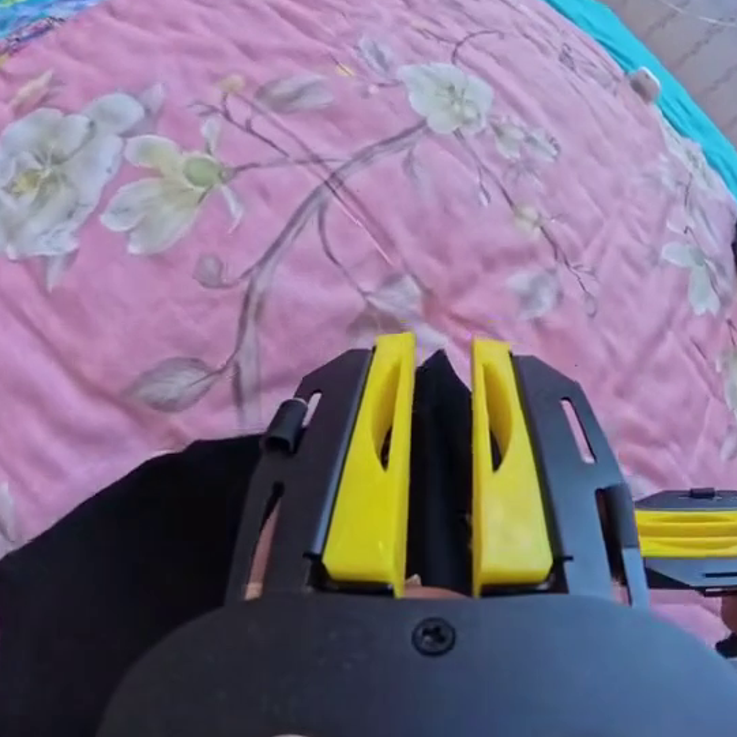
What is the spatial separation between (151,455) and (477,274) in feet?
0.63

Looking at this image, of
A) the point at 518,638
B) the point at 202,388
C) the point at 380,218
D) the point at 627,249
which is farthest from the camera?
the point at 627,249

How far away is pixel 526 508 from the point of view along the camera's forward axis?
68mm

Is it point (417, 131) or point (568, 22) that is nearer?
point (417, 131)

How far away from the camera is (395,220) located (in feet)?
0.67

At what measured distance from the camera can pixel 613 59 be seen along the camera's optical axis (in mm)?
368

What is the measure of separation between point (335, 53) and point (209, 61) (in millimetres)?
91

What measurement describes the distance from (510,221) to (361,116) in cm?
12.0

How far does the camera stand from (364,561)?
6.5 cm

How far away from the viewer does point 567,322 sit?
0.22 meters

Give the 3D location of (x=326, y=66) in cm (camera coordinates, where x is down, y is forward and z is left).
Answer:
(-20.5, 21.7, 3.9)

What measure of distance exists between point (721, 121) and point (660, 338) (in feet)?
3.93

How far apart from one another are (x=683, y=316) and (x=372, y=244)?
28.3 centimetres

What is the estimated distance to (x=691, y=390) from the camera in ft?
0.80

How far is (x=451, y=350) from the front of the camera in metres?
0.20

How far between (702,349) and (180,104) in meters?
0.45

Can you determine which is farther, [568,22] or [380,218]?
[568,22]

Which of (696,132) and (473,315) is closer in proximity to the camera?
(473,315)

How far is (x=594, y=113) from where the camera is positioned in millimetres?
305

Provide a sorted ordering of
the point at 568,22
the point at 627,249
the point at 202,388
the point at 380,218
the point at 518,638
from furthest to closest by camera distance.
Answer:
the point at 568,22, the point at 627,249, the point at 380,218, the point at 202,388, the point at 518,638

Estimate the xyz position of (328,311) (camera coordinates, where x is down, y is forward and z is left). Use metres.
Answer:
(-0.027, 0.183, 0.019)

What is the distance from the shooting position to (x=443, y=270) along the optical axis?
208 mm

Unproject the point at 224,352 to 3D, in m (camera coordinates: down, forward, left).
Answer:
(-0.006, 0.166, 0.064)
